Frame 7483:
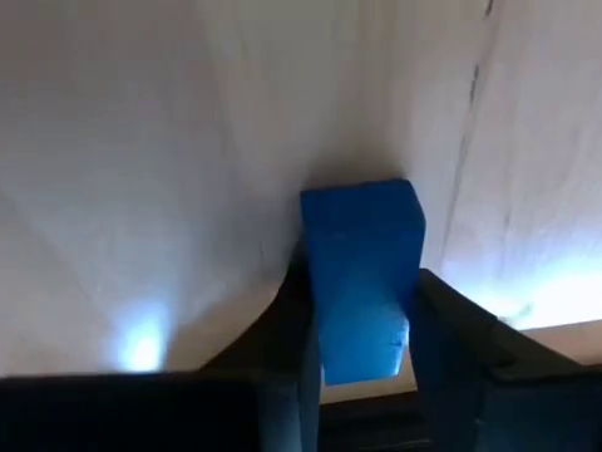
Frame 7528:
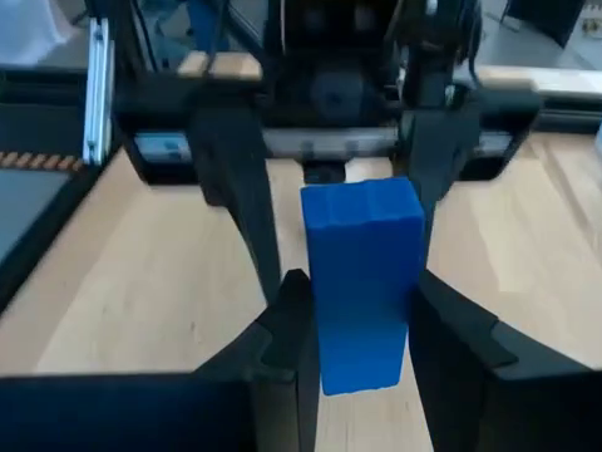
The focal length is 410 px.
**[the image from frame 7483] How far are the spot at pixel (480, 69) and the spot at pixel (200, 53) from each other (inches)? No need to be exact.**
Roughly 2in.

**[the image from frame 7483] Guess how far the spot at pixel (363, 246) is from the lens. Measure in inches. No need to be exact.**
Roughly 3in.

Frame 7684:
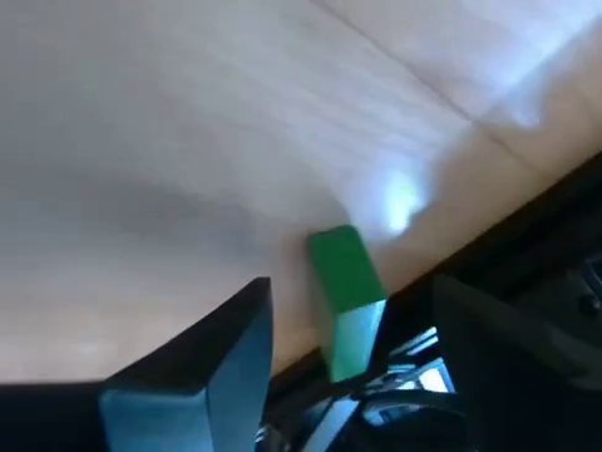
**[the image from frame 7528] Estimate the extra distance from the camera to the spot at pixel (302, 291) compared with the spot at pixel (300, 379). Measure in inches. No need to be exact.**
Roughly 1in.

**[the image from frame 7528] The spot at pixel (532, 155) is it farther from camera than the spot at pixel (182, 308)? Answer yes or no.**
Yes.

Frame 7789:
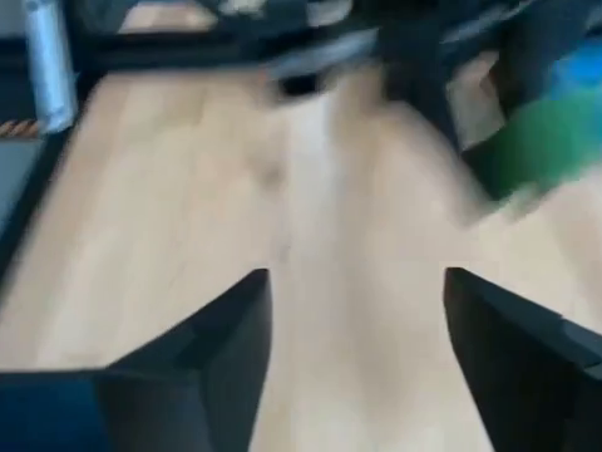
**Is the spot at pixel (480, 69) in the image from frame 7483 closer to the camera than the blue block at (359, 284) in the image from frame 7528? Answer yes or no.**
Yes.

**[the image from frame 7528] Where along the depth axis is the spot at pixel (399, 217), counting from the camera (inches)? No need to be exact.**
Roughly 3in.

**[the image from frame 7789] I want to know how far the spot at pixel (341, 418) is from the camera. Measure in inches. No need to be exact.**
Roughly 11in.

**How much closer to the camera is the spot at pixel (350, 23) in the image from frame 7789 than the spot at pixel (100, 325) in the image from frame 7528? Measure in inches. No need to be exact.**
6in.

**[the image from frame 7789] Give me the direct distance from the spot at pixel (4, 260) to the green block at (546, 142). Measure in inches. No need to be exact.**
Roughly 16in.

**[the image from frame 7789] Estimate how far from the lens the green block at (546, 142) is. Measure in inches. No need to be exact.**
Roughly 5in.

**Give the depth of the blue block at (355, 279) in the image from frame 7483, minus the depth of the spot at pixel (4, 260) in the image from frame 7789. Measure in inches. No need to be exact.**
-11in.

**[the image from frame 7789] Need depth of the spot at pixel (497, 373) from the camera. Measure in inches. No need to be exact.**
Roughly 3in.

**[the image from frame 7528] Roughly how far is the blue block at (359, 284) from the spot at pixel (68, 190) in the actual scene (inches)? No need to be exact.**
Roughly 16in.

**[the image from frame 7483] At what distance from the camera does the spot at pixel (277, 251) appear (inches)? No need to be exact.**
Roughly 4in.

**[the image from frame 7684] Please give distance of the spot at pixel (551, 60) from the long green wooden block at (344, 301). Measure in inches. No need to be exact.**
Roughly 3in.

